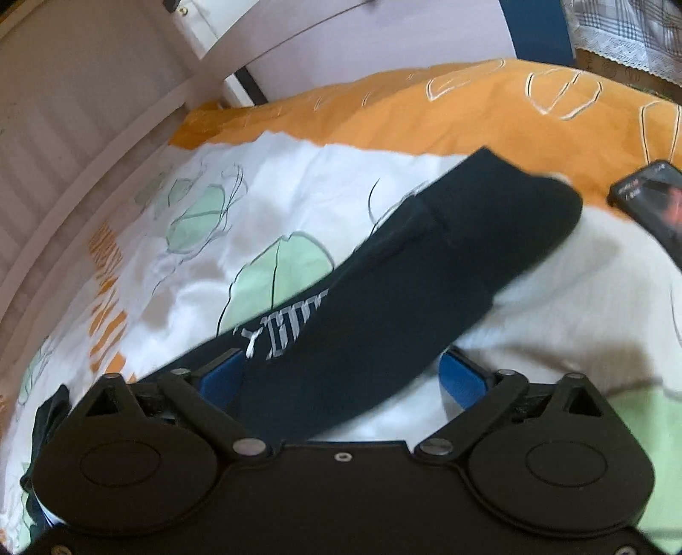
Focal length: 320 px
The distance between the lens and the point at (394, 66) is 39.3cm.
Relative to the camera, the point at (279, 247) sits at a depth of 26.5cm.
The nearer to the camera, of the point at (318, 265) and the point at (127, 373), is the point at (318, 265).
